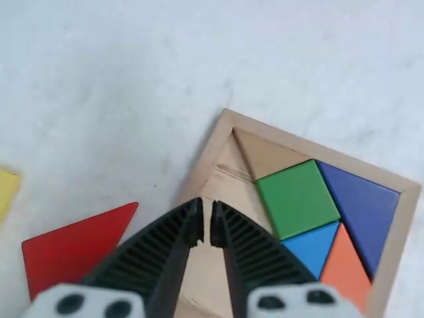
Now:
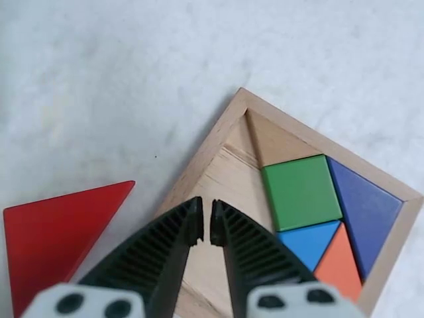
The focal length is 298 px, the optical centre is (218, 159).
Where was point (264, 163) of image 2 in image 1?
[256, 177]
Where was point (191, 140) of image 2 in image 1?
[185, 165]
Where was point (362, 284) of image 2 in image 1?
[371, 283]
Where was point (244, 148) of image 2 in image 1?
[236, 165]
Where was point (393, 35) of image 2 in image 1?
[366, 32]
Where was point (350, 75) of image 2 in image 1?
[328, 78]
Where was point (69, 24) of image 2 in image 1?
[62, 77]
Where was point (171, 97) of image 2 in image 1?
[162, 127]
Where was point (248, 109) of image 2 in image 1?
[234, 128]
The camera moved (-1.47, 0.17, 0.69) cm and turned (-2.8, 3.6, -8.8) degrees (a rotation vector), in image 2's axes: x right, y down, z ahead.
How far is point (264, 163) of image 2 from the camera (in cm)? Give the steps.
Same point in image 1: (256, 177)
Lens distortion: small
With the camera's turn undone = (256, 177) rotated by (2.8, -3.6, 8.8) degrees = (235, 167)
Parallax in x = 235 - 264 = -29 px
Pixels from centre = 235 - 218 = 17 px
Depth = (focal length * move right - pixels from centre * move ahead) / parallax = (298 * (-1.47) - 17 * 0.69) / (-29) = (-438.06 - 11.73) / (-29) = -449.79 / (-29) = 15.5 cm
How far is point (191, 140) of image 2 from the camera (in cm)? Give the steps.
Same point in image 1: (185, 165)
Lens distortion: small
With the camera's turn undone = (185, 165) rotated by (2.8, -3.6, 8.8) degrees = (167, 144)
Parallax in x = 167 - 191 = -24 px
Pixels from centre = 167 - 218 = -51 px
Depth = (focal length * move right - pixels from centre * move ahead) / parallax = (298 * (-1.47) - (-51) * 0.69) / (-24) = (-438.06 - (-35.19)) / (-24) = -402.87 / (-24) = 16.8 cm
